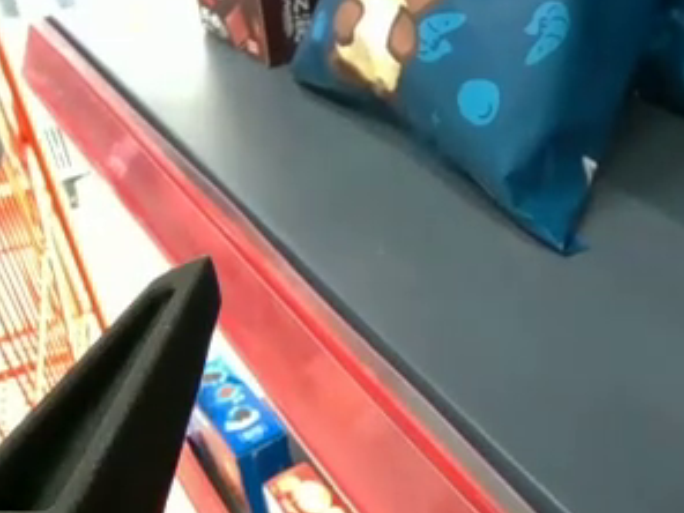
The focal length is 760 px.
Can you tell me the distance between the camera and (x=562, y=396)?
194 mm

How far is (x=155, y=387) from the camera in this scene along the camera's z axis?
0.10 m

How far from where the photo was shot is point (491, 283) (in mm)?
237

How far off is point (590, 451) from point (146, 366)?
122mm

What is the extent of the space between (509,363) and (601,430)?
0.03 m

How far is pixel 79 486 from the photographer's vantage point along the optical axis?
0.08 metres

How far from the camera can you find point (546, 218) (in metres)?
0.25

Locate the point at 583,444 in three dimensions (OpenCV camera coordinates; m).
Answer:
(0.060, 0.047, 0.181)

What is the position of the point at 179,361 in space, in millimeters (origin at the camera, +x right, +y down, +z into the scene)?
(-22, 15, 109)

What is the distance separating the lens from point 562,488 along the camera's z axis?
0.17m

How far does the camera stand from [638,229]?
9.87 inches

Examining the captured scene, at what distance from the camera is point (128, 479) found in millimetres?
91

